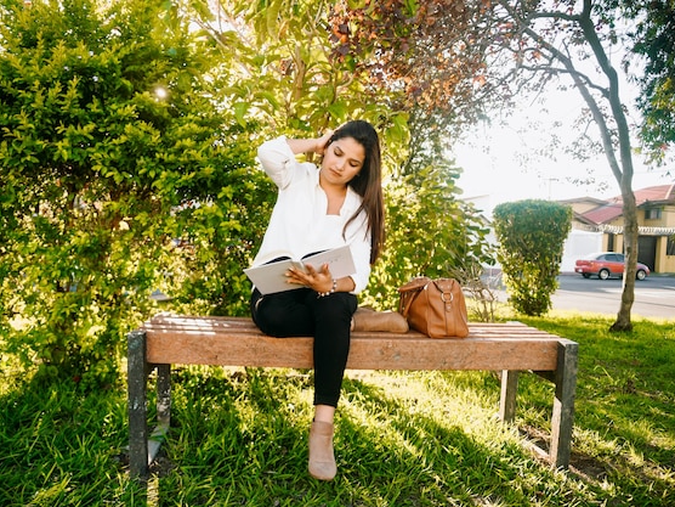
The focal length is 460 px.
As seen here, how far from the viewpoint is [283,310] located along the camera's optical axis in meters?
2.19

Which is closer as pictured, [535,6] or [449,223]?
[449,223]

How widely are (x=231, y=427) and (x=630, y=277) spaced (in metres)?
5.96

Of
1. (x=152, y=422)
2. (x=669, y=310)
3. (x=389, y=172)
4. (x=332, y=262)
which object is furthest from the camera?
(x=669, y=310)

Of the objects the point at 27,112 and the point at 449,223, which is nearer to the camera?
the point at 27,112

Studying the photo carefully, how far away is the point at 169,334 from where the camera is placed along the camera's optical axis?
215 cm

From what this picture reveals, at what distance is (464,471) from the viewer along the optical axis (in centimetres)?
231

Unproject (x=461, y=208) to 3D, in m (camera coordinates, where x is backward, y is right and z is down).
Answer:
(-3.52, 0.95, -0.34)

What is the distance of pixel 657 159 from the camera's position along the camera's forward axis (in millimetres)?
6087

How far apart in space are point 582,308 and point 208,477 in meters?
10.2

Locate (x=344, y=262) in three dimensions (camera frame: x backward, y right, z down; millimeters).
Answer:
(-2148, 30, 40)

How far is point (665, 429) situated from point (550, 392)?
75cm

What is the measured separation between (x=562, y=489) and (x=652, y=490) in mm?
452

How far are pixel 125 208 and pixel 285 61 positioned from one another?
2.10 metres

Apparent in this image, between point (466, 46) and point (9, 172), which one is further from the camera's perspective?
point (466, 46)

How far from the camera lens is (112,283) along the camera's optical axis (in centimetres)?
274

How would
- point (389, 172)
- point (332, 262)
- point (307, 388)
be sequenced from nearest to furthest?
1. point (332, 262)
2. point (307, 388)
3. point (389, 172)

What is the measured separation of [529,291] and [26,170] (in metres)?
7.05

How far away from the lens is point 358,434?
257 centimetres

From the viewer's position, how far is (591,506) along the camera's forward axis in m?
2.11

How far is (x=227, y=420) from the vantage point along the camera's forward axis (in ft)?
8.38

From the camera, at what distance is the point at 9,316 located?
2.78m

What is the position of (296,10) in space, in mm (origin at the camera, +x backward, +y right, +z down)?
(-2873, -257, -1526)
